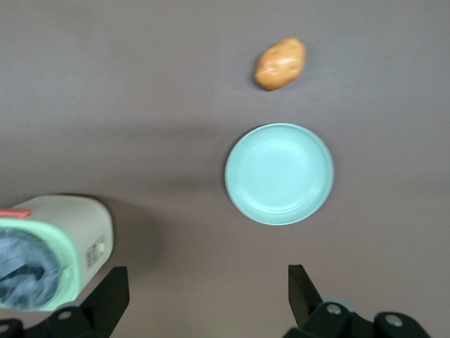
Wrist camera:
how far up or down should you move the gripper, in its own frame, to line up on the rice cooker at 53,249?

10.4 centimetres down

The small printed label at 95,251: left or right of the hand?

left

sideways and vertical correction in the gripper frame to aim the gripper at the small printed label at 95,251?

23.7 centimetres left, then 14.0 centimetres down

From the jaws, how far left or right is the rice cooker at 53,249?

26.4 centimetres left

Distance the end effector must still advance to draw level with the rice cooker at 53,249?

24.9 centimetres

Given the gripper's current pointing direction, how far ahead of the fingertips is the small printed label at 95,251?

32.5 centimetres

